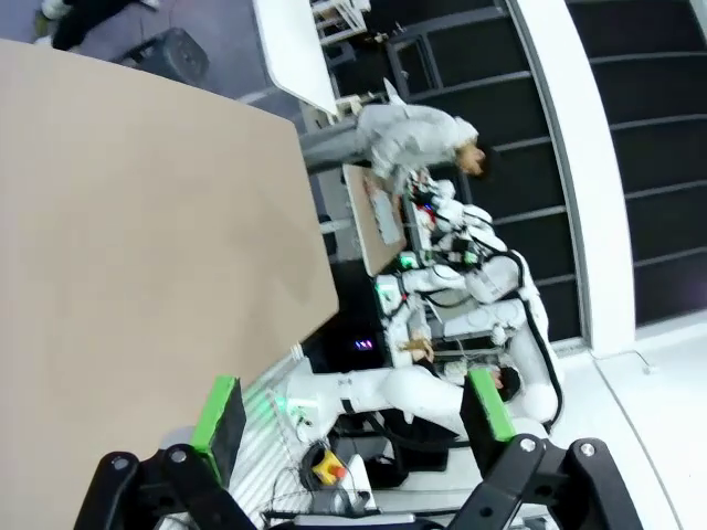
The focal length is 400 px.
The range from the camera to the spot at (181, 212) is 62.5 cm.
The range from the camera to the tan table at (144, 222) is 53.9 cm.
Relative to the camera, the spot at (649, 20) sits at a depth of 316.4 cm.
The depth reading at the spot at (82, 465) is 35.3 cm.
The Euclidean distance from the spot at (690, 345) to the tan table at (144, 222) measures 537.5 cm.
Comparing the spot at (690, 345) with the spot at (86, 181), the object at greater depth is the spot at (690, 345).
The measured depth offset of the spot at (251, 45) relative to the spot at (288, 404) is 176.6 cm.
